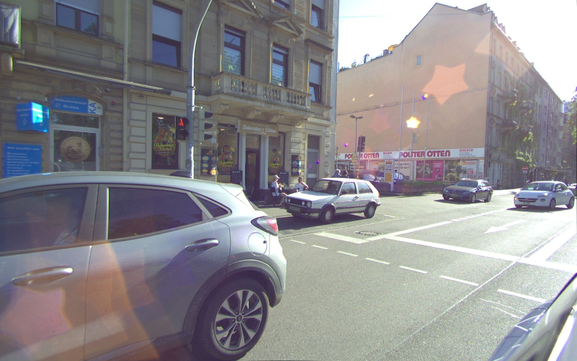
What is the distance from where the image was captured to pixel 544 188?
52.8ft

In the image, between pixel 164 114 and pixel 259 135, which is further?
pixel 259 135

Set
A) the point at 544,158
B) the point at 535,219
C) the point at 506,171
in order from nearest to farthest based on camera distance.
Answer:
the point at 535,219 → the point at 506,171 → the point at 544,158

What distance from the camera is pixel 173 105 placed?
10.5m

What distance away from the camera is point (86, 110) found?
902 cm

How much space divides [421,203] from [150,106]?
14107mm

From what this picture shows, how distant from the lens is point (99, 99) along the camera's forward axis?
9.12m

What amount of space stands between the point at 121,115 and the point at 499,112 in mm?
40096

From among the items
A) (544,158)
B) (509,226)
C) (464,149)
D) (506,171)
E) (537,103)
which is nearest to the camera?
(509,226)

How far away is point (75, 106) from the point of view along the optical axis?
8.85 m

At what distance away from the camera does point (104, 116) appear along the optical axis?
924 centimetres

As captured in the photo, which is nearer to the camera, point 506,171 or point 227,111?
point 227,111

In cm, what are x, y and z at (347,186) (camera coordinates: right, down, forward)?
(233, 34, 1107)

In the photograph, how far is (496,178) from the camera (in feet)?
120

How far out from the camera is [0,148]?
25.3 feet

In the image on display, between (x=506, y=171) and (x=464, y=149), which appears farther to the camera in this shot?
(x=506, y=171)

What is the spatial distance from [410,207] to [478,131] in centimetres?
2550

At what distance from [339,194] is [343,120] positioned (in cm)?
4304

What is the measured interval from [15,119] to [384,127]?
4278cm

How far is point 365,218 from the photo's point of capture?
10.8 metres

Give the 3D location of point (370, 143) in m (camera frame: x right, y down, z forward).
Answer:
(13.34, -5.06, 46.35)

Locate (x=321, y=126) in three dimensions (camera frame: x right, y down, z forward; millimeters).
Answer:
(1888, -2504, 15460)

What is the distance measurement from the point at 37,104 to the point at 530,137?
57861mm
